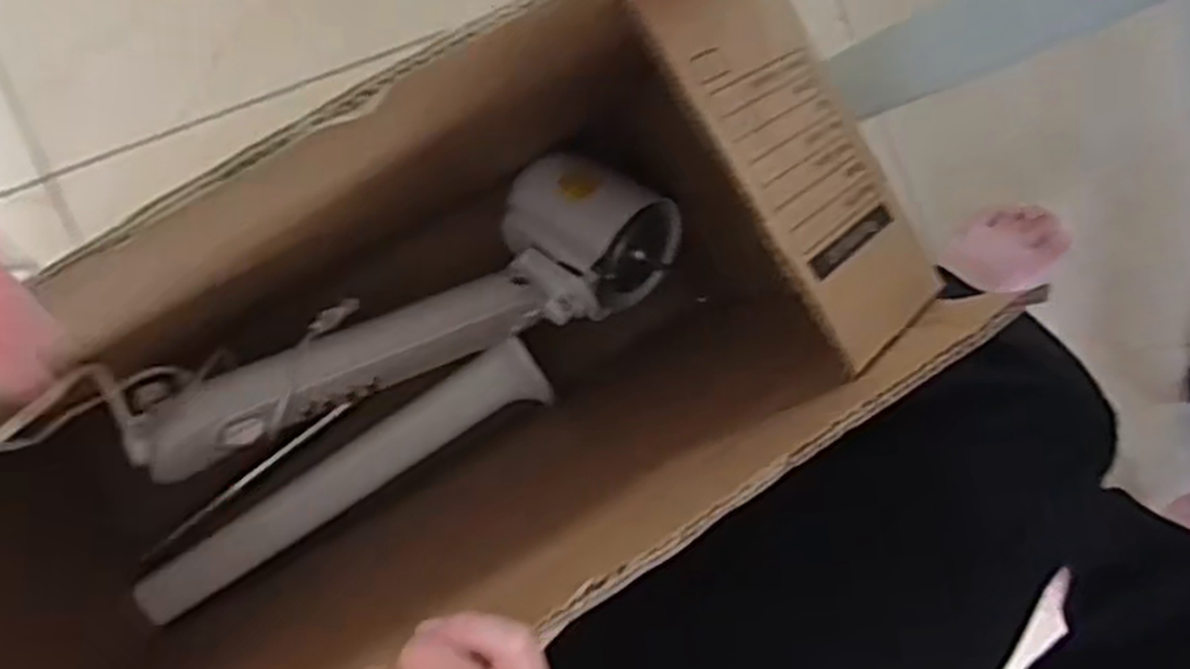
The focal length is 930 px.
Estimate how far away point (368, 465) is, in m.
0.825
